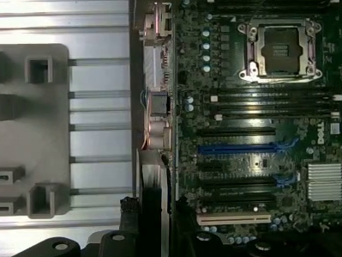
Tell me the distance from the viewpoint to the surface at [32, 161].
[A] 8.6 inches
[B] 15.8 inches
B
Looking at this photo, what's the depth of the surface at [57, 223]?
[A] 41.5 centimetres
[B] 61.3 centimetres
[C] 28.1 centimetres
A
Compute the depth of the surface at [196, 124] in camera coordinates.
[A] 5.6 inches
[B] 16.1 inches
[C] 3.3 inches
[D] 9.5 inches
B
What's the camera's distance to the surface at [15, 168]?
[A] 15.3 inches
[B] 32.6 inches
A
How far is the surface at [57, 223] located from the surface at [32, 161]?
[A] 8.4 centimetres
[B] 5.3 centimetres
A
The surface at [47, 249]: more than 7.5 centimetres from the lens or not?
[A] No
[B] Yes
B
